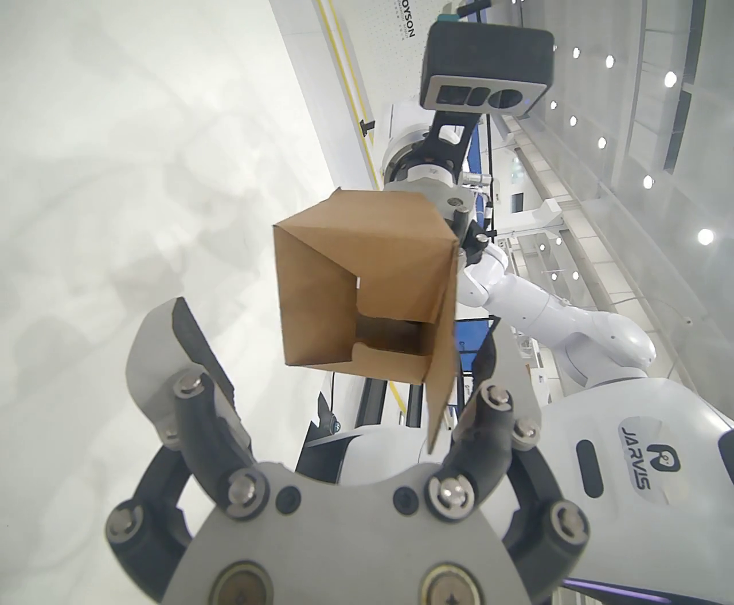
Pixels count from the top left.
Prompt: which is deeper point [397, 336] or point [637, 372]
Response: Point [637, 372]

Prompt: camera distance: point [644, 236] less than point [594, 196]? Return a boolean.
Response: True

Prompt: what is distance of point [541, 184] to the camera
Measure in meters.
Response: Around 5.45 m

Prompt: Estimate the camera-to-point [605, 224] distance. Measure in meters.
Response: Around 4.65 m

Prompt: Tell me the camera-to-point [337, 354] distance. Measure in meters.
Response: Around 0.15 m

